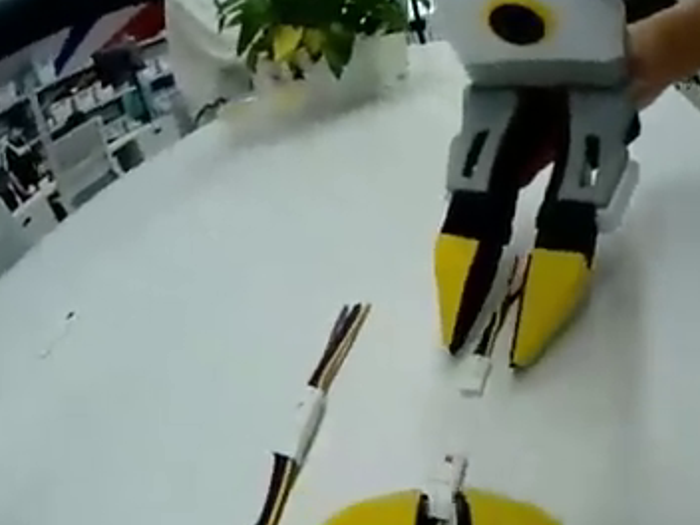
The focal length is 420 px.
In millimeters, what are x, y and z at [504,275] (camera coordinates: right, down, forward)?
(84, 7, 218)

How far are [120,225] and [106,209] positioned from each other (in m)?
0.203

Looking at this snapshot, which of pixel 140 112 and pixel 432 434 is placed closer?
pixel 432 434

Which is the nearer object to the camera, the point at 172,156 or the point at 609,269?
the point at 609,269

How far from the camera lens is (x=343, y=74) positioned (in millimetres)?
661

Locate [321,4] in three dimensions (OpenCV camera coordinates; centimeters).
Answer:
(-6.9, -41.0, 58.5)

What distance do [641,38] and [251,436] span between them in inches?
12.02

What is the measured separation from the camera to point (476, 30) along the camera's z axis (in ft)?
0.515

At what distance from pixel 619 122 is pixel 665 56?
98 mm

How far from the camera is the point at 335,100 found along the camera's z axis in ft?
2.298

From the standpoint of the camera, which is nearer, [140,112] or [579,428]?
[579,428]

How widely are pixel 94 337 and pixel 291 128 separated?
0.507 metres

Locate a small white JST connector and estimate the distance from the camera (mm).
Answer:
(448, 480), 130 mm

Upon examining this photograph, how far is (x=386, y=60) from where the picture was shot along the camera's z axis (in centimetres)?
66.4

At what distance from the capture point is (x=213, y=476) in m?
0.166

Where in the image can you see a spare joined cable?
(299,430)

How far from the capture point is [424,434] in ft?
0.505

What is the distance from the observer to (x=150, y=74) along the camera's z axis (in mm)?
4518

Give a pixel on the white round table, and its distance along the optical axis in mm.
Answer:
(114,400), 233 mm

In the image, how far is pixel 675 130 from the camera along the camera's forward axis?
33.8cm

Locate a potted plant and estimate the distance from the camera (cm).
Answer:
(317,2), 58.3 cm
